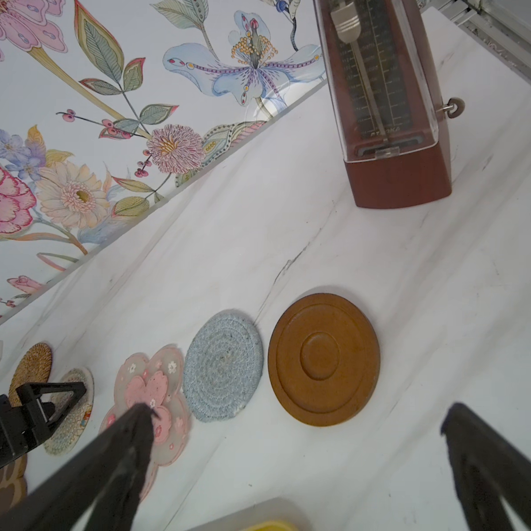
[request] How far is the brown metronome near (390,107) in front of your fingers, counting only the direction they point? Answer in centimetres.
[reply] 18.7 cm.
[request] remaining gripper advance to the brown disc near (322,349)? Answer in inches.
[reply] 5.8 in.
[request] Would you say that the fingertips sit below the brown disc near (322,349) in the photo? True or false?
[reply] True.
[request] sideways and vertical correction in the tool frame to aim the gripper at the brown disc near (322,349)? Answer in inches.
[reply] 1.1 in to the right, 4.5 in down.
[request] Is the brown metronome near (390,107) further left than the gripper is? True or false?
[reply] False.
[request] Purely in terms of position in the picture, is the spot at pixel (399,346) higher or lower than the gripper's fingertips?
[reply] Higher.
